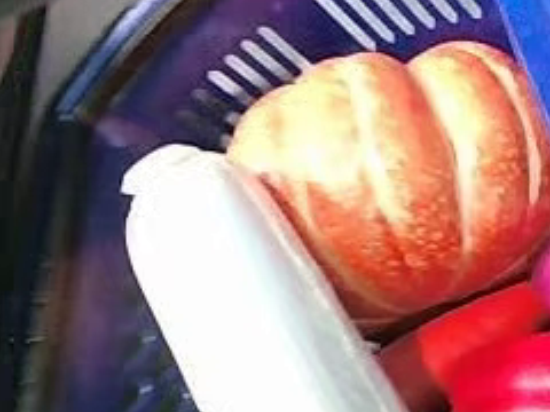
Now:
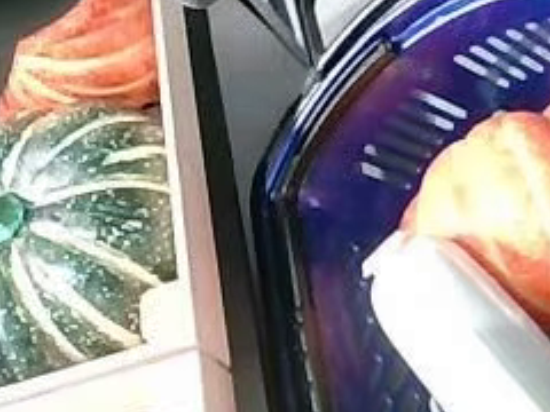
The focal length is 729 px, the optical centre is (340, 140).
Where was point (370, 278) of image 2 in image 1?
[130, 196]
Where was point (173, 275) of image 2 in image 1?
out of view
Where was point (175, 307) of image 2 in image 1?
out of view
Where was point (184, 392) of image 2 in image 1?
out of view
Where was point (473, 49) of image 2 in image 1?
out of view
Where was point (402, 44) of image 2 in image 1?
out of view
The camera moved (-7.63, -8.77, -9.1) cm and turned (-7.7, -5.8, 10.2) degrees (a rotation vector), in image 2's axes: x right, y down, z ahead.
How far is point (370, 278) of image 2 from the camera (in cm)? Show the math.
Same point in image 1: (130, 196)
Lens distortion: small
Without the rotation = (130, 196) rotated by (7.7, 5.8, -10.2) degrees = (213, 127)
Parallax in x = 213 - 370 = -157 px
Pixels from centre = 213 - 340 = -127 px
Depth = (focal length × move right - pixels from centre × move ahead) / parallax = (729 × (-7.63) - (-127) × (-9.1)) / (-157) = (-5562.27 - 1155.7) / (-157) = -6717.97 / (-157) = 42.8 cm
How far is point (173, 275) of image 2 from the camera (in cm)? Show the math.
Same point in image 1: out of view, so can't triangulate
Depth by eye ≈ 47.0 cm
